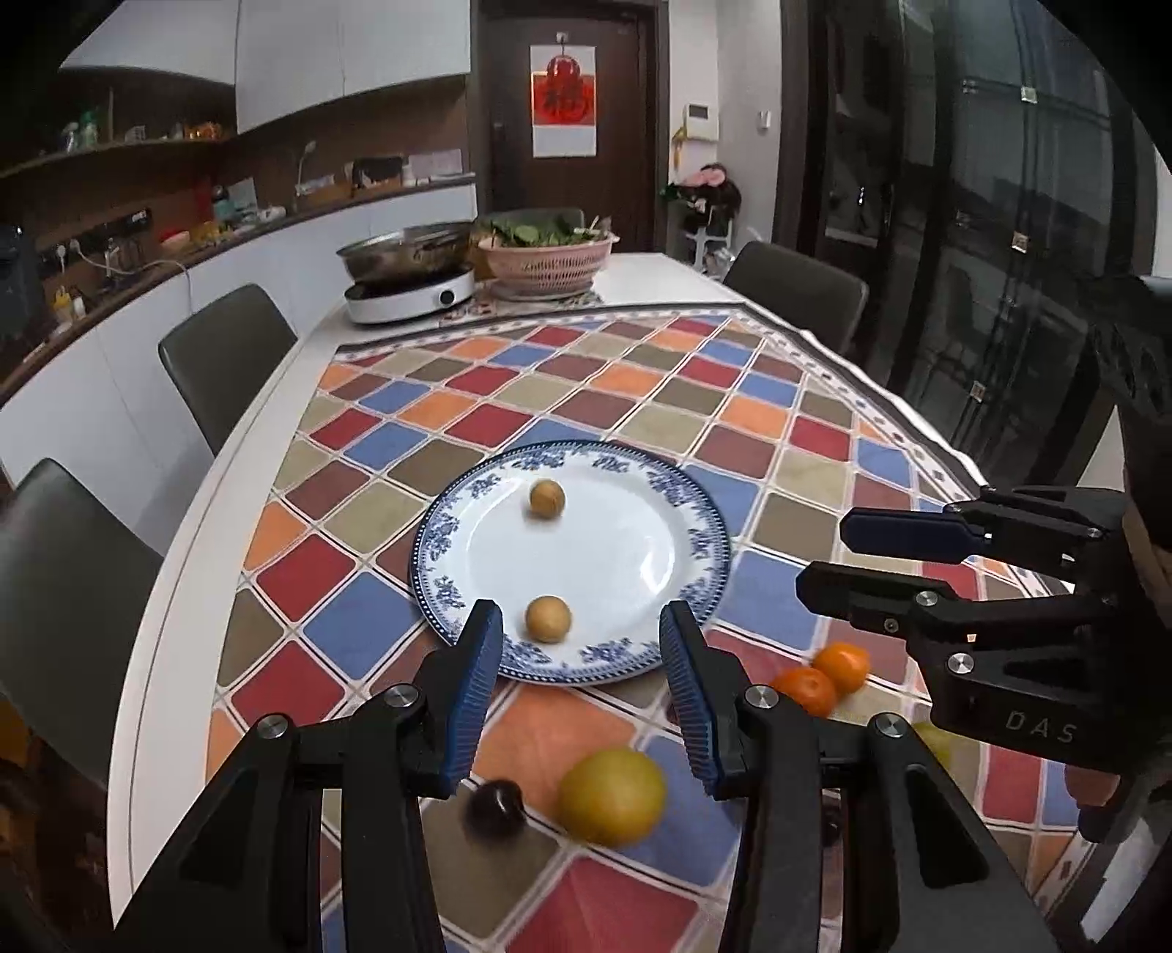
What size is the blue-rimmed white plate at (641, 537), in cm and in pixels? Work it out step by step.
Actual size ≈ 21.0 cm
Edge pixels: (412, 562), (729, 562)
Apparent size = 729 − 412 = 317 px
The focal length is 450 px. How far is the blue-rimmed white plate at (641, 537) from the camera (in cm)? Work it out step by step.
Depth = focal length × actual size / apparent size = 450 × 21.0 / 317 = 29.8 cm
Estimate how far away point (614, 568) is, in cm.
29.4
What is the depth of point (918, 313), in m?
1.073
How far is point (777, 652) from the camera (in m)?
0.244
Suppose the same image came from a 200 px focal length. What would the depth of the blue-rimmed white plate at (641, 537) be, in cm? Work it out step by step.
Depth = focal length × actual size / apparent size = 200 × 21.0 / 317 = 13.2 cm
